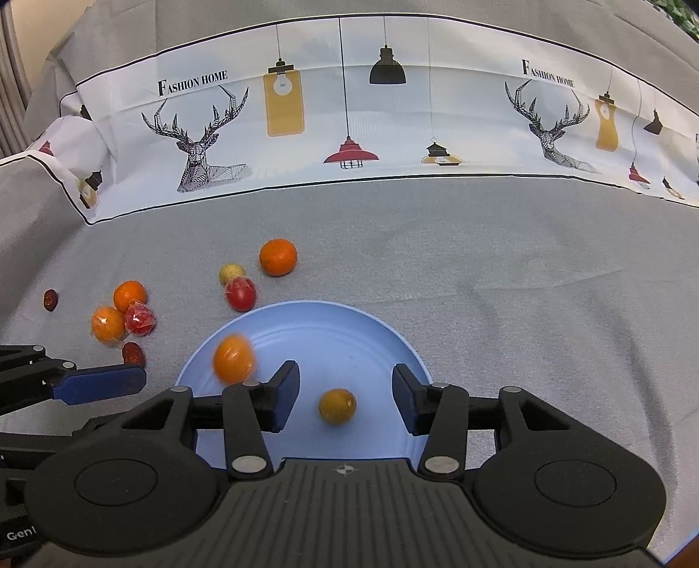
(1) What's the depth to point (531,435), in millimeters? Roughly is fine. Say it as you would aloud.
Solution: sixty-one millimetres
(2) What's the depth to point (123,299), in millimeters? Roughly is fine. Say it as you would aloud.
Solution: two hundred eighty-seven millimetres
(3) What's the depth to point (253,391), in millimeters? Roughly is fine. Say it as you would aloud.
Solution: ninety-six millimetres
